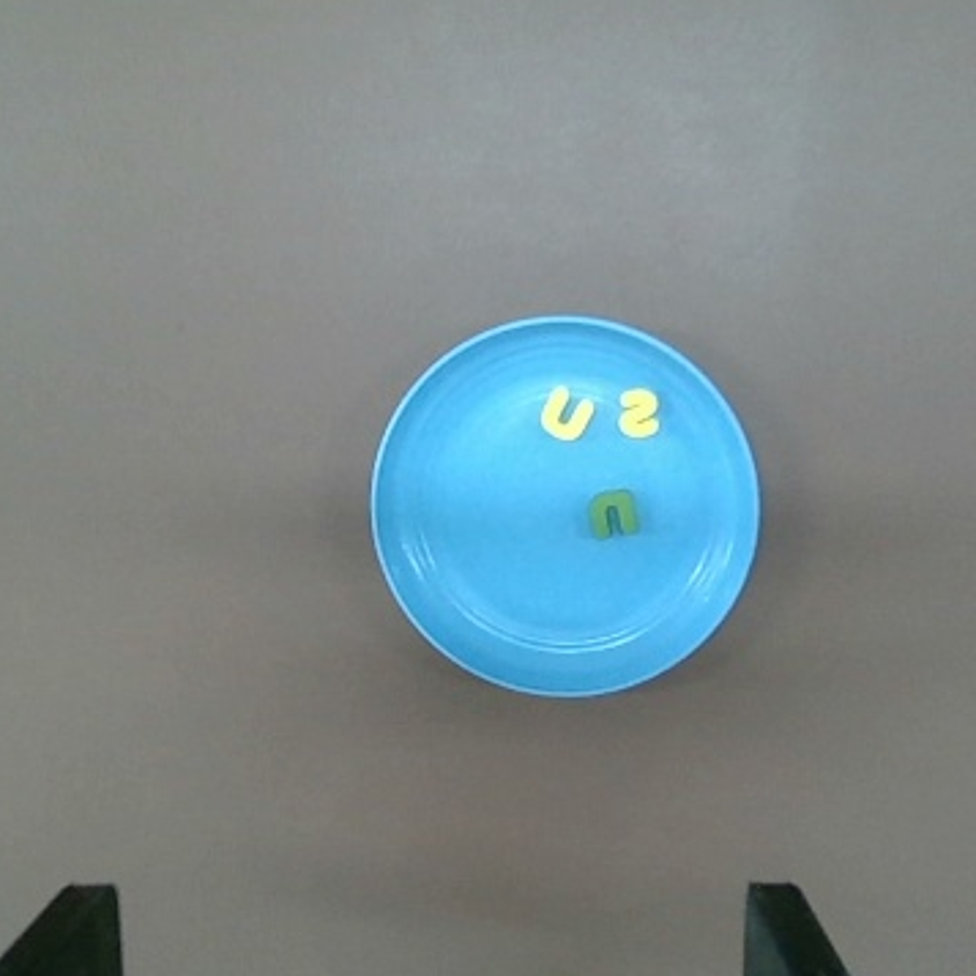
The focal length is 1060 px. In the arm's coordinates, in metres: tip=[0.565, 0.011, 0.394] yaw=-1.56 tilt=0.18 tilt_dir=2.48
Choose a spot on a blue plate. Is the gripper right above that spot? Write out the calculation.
Blue plate: at (564, 474)
Where the gripper would land: (570, 450)
Error right in the image ~ -0.003 m
Error up in the image ~ -0.012 m
Image right, in the arm's axes = (cos(yaw), sin(yaw)) = (cos(-1.56), sin(-1.56)) = (0.011, -1.000)
Image up, in the arm's axes = (-sin(yaw), cos(yaw)) = (1.000, 0.011)
Move = error right * image right + error up * image up = -0.003 * (0.011, -1.000) + (-0.012) * (1.000, 0.011) = (-0.012, 0.003) m
Goal = tip + move = (0.565, 0.011) + (-0.012, 0.003) = (0.553, 0.014) m
Distance to move = sqrt((-0.012)**2 + 0.003**2) = 0.012 m
Lined up (within 0.02 m)? 0.012 < 0.02, so yes
